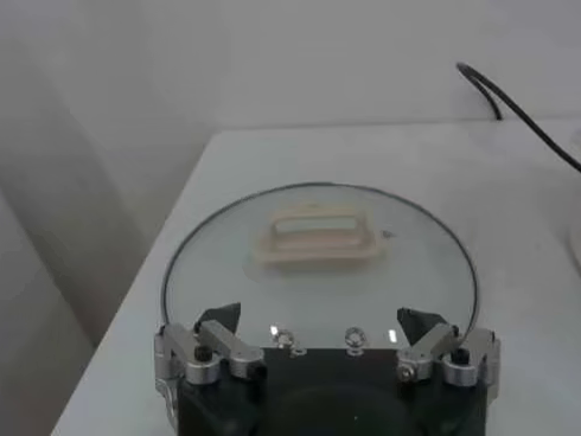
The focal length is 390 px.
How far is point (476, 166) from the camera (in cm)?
49.2
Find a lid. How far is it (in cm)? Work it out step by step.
Position in the image: (388, 262)
Edge pixels: (170, 265), (472, 265)
Span in the image = 472 - 170 = 302 px
Real span ~ 28.2 cm
Depth = focal length * real span / span in the image = 390 * 28.2 / 302 = 36.4 cm
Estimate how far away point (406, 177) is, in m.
0.483
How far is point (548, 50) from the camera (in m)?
0.543
